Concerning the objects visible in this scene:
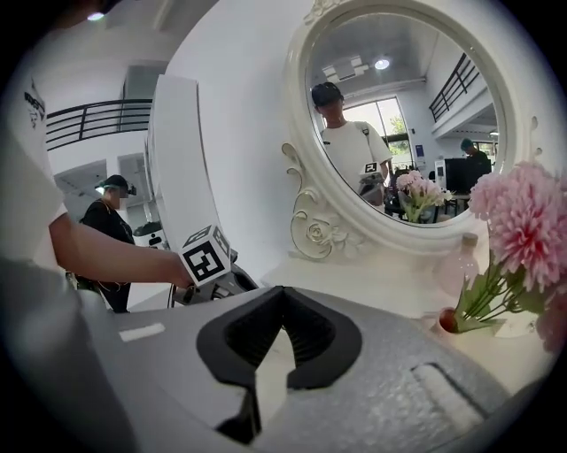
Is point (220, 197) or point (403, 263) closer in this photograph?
point (403, 263)

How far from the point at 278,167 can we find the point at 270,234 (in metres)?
0.233

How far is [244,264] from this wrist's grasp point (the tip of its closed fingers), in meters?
0.633

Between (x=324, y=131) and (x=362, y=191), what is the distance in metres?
0.154

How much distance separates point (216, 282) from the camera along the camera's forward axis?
7.78 inches

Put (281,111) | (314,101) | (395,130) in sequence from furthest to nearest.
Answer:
(281,111), (314,101), (395,130)

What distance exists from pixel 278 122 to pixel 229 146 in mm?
261

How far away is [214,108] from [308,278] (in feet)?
2.601

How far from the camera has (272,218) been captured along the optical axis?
450 millimetres

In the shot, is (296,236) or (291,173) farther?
(296,236)

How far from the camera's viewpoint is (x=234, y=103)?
0.393 m

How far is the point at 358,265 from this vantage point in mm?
287

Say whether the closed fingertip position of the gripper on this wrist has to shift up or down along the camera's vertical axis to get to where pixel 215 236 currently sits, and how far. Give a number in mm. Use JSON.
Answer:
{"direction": "up", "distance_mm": 31}

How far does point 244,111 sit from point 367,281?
2.013 feet

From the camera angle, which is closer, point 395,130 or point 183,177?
point 395,130

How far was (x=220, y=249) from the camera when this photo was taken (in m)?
0.190

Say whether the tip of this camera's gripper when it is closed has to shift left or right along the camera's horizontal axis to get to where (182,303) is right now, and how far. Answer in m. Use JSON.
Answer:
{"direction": "left", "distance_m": 0.192}

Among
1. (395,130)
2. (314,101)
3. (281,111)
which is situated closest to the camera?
(395,130)

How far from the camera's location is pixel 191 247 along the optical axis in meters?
0.180

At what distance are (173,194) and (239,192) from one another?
1.133ft

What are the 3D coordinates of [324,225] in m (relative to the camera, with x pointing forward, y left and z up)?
(0.297, -0.093, -0.005)

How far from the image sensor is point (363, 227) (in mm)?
246

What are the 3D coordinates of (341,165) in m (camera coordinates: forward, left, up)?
(0.254, -0.121, 0.122)

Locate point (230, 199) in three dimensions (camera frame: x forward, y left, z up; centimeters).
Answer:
(58.1, 24.0, 10.8)

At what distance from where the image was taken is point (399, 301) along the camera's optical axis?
0.169 meters

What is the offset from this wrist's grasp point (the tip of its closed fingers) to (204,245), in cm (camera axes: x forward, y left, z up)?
(7.7, 11.3, 1.9)

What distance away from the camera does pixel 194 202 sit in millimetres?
610
